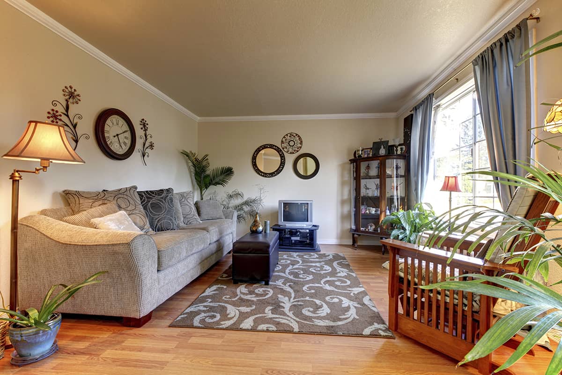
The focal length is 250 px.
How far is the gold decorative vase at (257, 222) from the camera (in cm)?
306.4
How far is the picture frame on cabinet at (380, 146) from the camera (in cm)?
393.2
